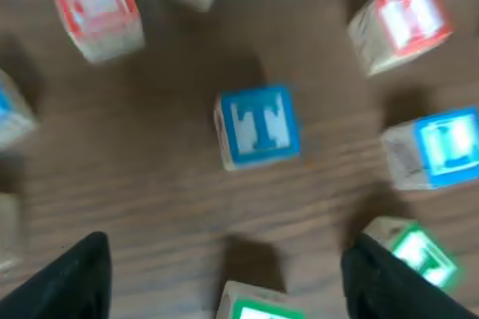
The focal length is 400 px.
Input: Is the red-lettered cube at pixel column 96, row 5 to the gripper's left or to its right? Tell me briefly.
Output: Left, as far as I can tell.
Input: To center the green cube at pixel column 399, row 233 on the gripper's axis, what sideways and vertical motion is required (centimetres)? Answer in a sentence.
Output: You'd move 7.5 cm to the right and 4.7 cm down.
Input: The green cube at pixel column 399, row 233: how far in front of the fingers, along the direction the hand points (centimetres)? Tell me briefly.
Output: 5.9 cm more.
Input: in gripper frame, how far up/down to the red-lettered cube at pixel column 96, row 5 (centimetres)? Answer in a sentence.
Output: Move the gripper 4.0 cm up.
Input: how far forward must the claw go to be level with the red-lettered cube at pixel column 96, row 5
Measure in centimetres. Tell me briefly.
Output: Still 10.3 cm.
